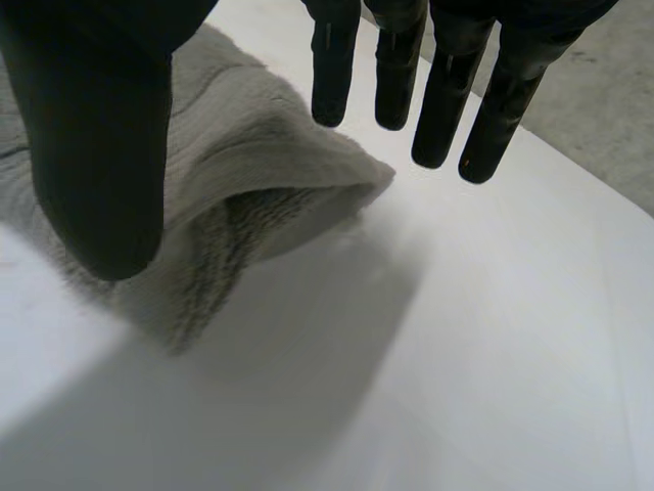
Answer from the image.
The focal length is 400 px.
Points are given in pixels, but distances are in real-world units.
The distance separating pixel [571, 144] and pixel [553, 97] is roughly 7 cm.
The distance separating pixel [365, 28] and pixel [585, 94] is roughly 31 cm.
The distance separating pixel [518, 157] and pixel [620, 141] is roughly 17 cm.
